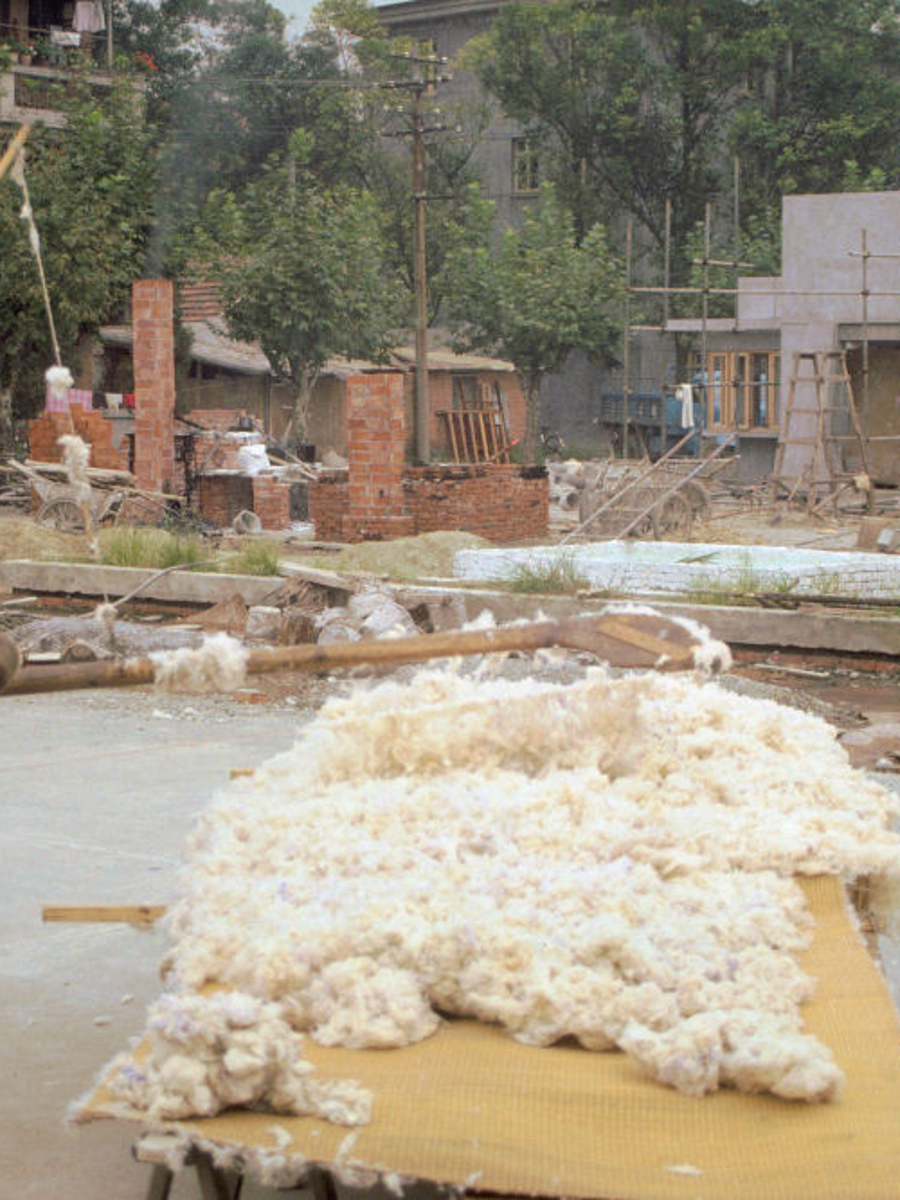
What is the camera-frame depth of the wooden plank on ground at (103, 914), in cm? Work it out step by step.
Edges: (41, 915), (164, 915)
Actual size parallel to the image plane ≈ 27.9 cm
Size in pixels = 164 − 41 = 123 px
Focal length ≈ 1780 px
Distance = focal length × actual size / size in pixels = 1780 × 27.9 / 123 = 403.8 cm
